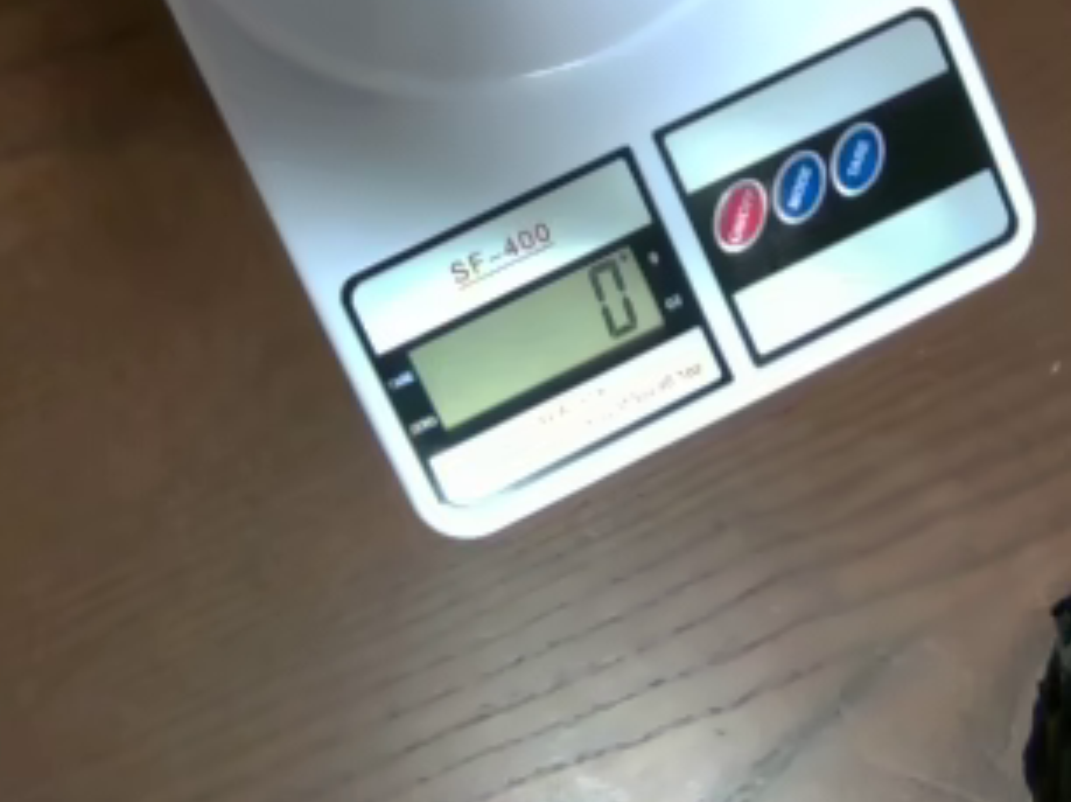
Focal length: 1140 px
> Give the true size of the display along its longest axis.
5.2 centimetres
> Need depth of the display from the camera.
24.1 centimetres
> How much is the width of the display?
1.8 centimetres
